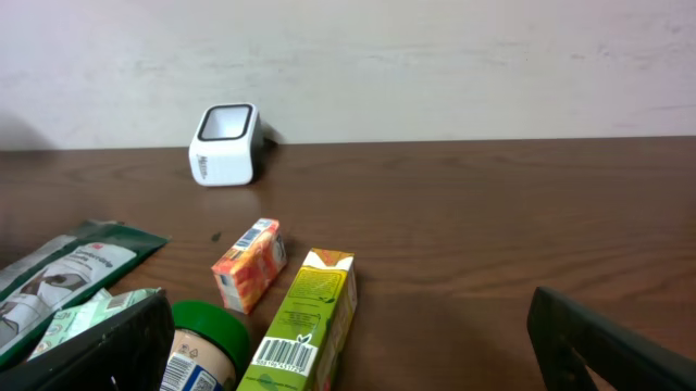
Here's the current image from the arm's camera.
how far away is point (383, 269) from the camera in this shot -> Approximately 0.34 m.
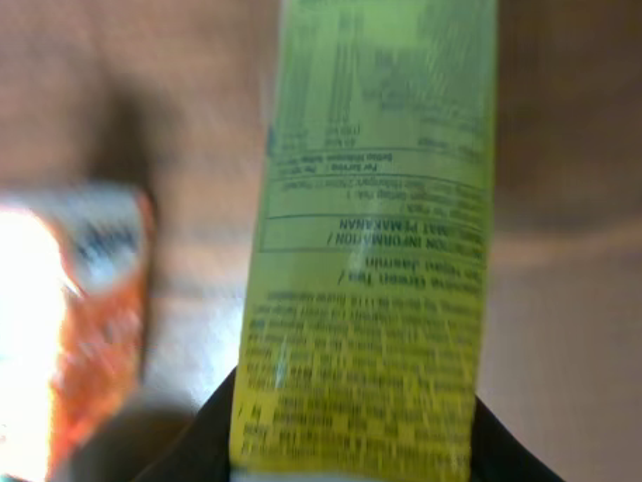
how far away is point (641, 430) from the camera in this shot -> Approximately 0.15 m.
